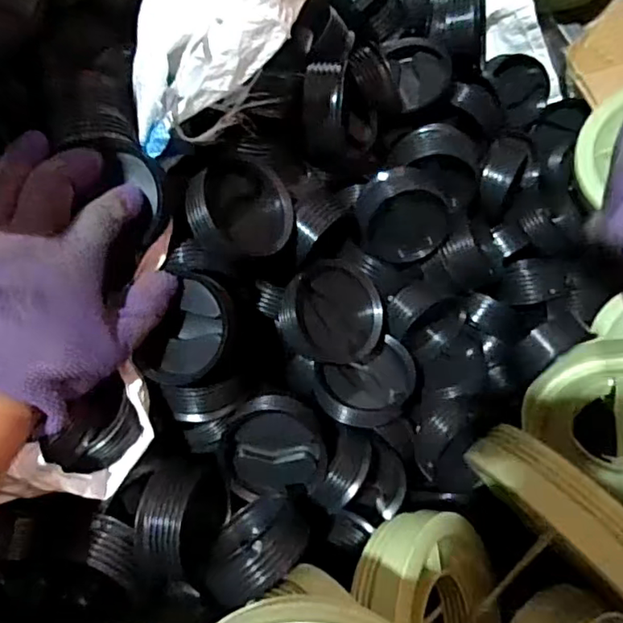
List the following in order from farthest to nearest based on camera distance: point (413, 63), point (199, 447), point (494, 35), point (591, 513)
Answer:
1. point (494, 35)
2. point (413, 63)
3. point (199, 447)
4. point (591, 513)

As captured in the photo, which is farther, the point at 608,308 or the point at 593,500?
the point at 608,308

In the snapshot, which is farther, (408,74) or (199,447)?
(408,74)

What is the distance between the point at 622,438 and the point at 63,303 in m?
0.368

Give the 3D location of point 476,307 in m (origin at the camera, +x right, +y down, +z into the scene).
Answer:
(0.141, -0.004, 0.492)

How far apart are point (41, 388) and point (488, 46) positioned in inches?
19.39

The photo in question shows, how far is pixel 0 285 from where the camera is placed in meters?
0.284

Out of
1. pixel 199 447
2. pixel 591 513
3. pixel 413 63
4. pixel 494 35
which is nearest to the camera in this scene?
pixel 591 513

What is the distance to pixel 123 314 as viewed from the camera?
31.6 centimetres

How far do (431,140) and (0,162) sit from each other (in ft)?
0.976

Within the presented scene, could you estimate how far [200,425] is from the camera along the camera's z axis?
15.48 inches

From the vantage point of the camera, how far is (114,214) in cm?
30.6

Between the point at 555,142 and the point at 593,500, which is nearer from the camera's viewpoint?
the point at 593,500

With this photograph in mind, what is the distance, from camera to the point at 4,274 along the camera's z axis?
283 millimetres

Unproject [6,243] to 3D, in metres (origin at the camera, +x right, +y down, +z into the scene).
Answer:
(-0.154, -0.034, 0.280)

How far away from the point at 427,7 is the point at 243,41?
0.251 metres

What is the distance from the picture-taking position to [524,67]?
1.724ft

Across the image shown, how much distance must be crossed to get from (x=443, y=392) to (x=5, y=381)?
30.3 centimetres

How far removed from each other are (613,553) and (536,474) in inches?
2.02

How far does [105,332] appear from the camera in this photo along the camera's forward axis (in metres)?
0.307

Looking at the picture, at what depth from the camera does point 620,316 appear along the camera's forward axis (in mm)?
476

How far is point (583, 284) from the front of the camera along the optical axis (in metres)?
0.536

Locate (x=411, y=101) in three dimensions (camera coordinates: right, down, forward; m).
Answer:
(0.084, -0.177, 0.471)
